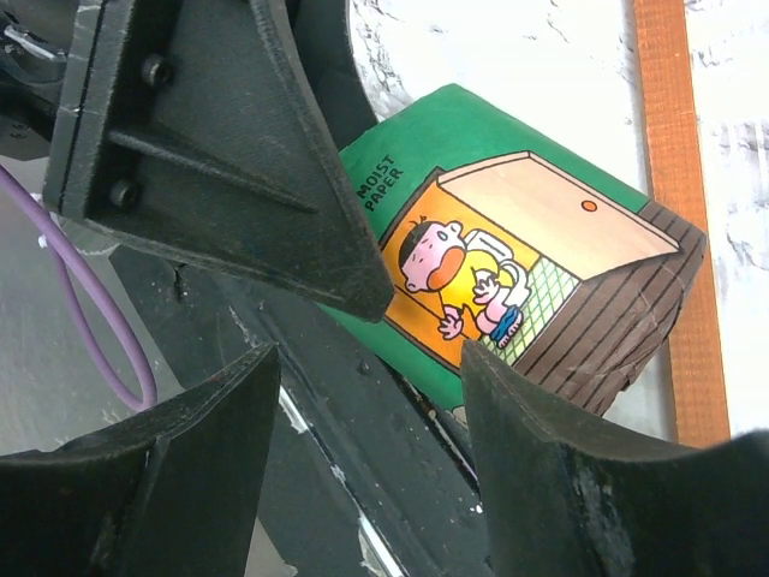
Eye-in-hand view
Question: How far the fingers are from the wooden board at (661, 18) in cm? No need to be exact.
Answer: 20

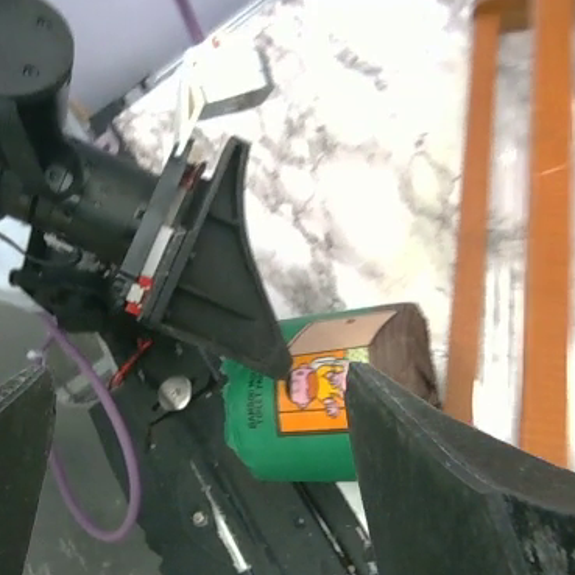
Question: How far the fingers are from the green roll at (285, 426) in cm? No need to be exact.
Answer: 22

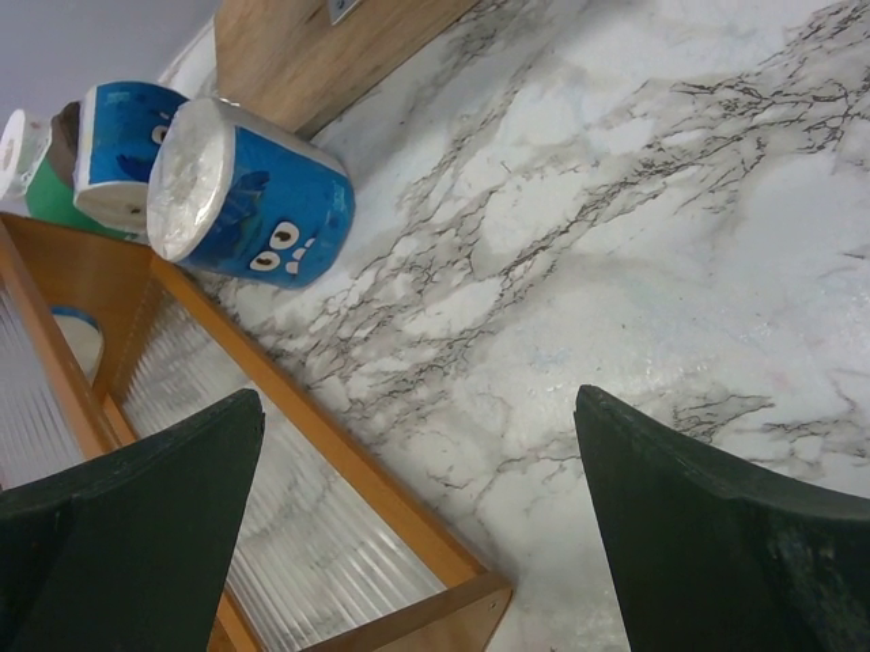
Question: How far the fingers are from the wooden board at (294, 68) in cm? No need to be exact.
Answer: 40

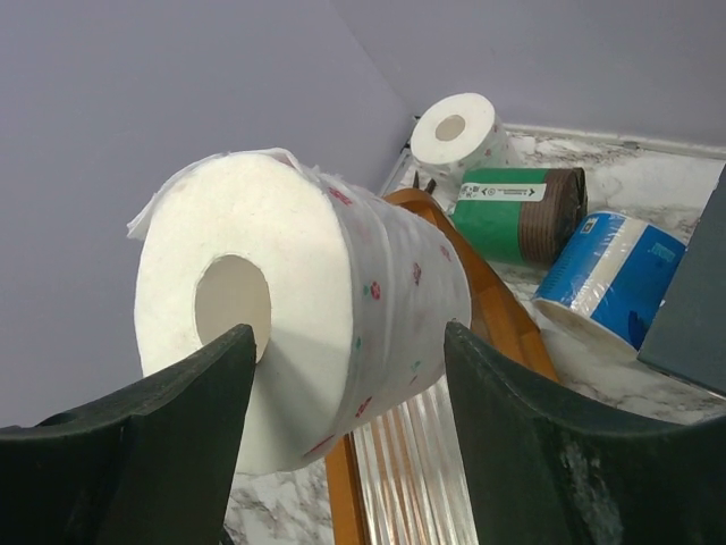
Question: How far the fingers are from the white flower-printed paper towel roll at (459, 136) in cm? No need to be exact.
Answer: 44

